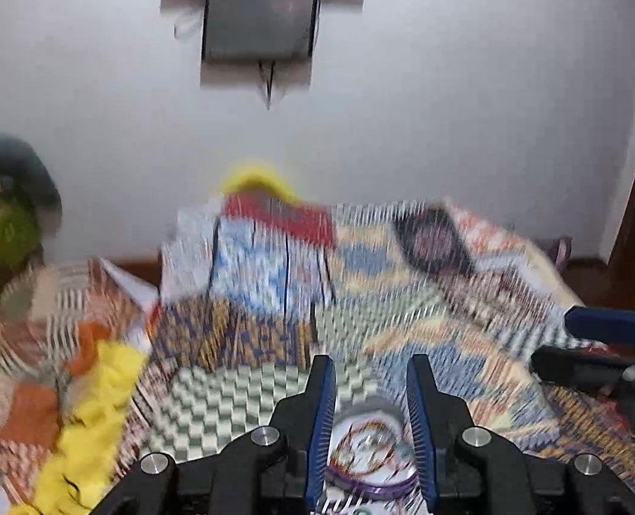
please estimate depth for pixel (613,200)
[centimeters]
about 170.2 cm
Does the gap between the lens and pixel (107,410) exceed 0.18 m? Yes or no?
yes
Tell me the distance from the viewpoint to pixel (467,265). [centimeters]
about 73.4 cm
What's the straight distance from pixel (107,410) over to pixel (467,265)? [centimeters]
about 70.6 cm
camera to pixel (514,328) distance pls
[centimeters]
about 49.9 cm
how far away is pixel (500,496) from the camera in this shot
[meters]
about 0.053 m
